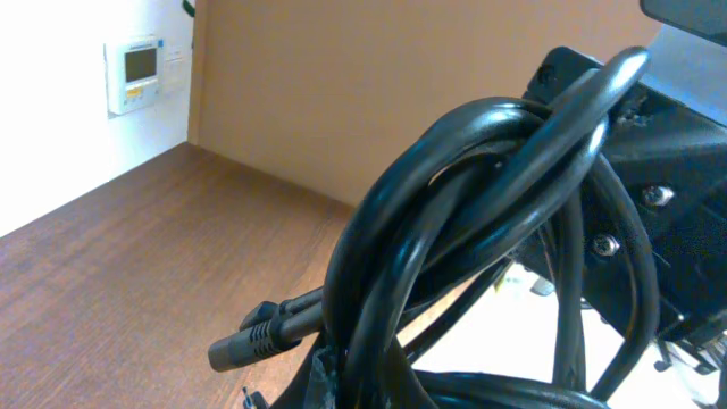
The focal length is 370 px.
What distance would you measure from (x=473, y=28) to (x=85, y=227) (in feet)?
2.496

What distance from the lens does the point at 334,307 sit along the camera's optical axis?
3.07 inches

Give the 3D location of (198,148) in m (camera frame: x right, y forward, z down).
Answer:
(-0.413, 0.914, -0.142)

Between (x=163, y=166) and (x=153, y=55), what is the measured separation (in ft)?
0.770

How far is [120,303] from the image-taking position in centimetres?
51.1

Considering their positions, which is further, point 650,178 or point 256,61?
point 256,61

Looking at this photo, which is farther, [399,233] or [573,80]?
[573,80]

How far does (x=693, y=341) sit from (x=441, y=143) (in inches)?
4.51

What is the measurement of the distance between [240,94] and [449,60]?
1.546 feet

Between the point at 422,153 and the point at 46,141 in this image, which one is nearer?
the point at 422,153

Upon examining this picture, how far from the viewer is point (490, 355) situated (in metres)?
0.639

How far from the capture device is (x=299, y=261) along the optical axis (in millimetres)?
689

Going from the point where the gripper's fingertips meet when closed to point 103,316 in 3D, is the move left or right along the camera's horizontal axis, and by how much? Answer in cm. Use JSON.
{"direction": "left", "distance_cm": 34.7}

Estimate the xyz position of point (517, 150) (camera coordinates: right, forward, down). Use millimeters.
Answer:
(34, 82, -12)

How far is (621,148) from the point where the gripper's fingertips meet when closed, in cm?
9.1

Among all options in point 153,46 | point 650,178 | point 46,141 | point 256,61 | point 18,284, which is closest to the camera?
point 650,178

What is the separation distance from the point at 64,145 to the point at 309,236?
1.440 ft

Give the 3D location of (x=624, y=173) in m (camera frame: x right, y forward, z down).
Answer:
(0.077, 0.108, -0.010)

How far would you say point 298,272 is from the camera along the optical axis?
0.665 meters

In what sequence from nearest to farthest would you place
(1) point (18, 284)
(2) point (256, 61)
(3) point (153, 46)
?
1. (1) point (18, 284)
2. (3) point (153, 46)
3. (2) point (256, 61)

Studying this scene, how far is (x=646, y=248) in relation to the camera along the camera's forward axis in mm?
109

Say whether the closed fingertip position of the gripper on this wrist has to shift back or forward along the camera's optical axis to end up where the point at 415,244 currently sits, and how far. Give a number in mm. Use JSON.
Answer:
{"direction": "back", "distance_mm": 21}

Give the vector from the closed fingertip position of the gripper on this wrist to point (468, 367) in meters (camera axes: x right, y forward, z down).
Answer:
(0.172, 0.507, 0.232)

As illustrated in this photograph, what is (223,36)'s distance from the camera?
799 millimetres

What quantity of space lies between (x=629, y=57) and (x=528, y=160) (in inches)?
1.53

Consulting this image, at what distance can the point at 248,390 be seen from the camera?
1.523 ft

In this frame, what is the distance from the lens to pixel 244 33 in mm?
784
